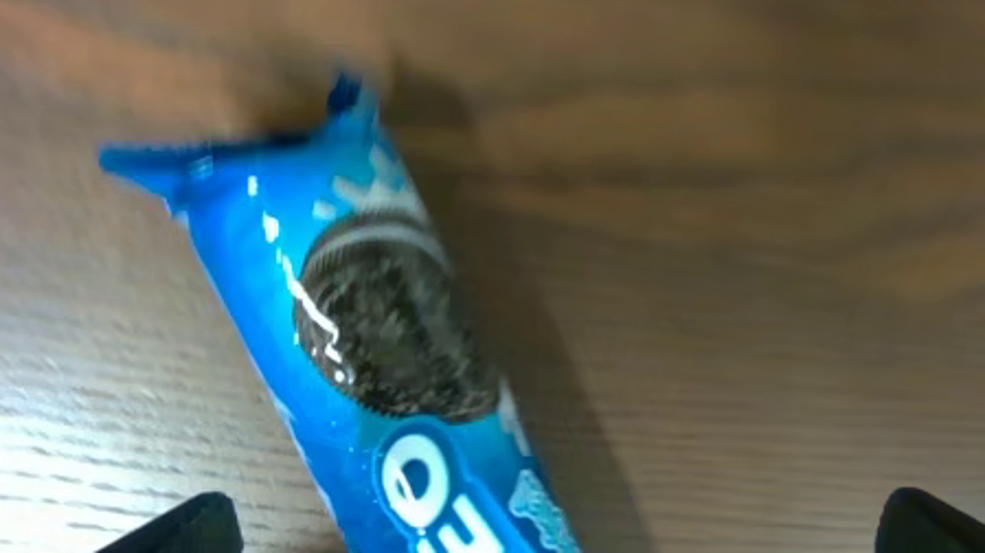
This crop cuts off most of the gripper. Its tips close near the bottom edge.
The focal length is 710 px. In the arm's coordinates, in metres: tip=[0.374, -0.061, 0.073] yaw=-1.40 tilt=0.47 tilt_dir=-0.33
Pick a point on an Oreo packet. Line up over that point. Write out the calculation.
Oreo packet: at (299, 209)
Going straight down, the gripper lands at: (493, 459)
Error right in the picture ≈ -0.037 m
Error up in the picture ≈ 0.047 m
Picture right, in the arm's axes = (cos(yaw), sin(yaw)) = (cos(-1.40), sin(-1.40)) = (0.170, -0.985)
Picture up, in the arm's axes = (-sin(yaw), cos(yaw)) = (0.985, 0.170)
Move = error right · picture right + error up · picture up = -0.037 · (0.170, -0.985) + 0.047 · (0.985, 0.170) = (0.040, 0.044) m
Target = tip + move = (0.374, -0.061) + (0.040, 0.044) = (0.414, -0.017) m
Distance to move = √(0.040² + 0.044²) = 0.059 m
Lined up before the move (within 0.02 m)? 0.059 ≥ 0.02, so no
